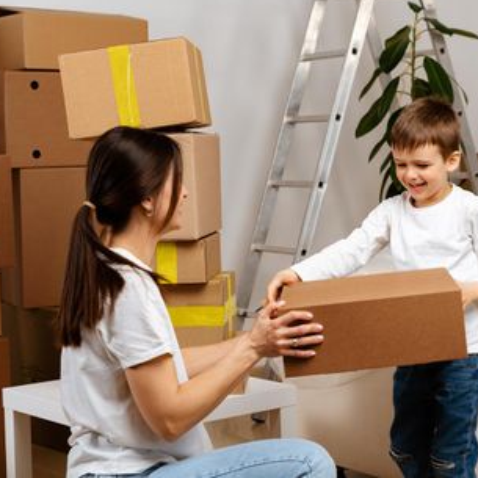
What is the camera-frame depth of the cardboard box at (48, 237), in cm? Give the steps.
Edge pixels: (50, 167), (37, 308)
Physical size parallel to the image plane ~ 39.6 cm
Apparent size = sqrt((50 - 37)**2 + (308 - 167)**2) = 142 px
Focal length ~ 1050 px
Depth = focal length * physical size / apparent size = 1050 * 39.6 / 142 = 292.8 cm
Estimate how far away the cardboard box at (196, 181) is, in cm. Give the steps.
Edge pixels: (191, 132), (191, 240)
Physical size parallel to the image plane ~ 23.8 cm
Apparent size = 240 - 132 = 108 px
Depth = focal length * physical size / apparent size = 1050 * 23.8 / 108 = 231.4 cm
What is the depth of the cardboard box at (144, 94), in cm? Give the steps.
Edge pixels: (62, 95), (205, 79)
Physical size parallel to the image plane ~ 31.5 cm
Apparent size = sqrt((205 - 62)**2 + (95 - 79)**2) = 144 px
Depth = focal length * physical size / apparent size = 1050 * 31.5 / 144 = 229.7 cm
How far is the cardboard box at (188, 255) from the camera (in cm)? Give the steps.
Edge pixels: (155, 258), (221, 258)
Physical size parallel to the image plane ~ 14.5 cm
Apparent size = 221 - 155 = 66 px
Depth = focal length * physical size / apparent size = 1050 * 14.5 / 66 = 230.7 cm
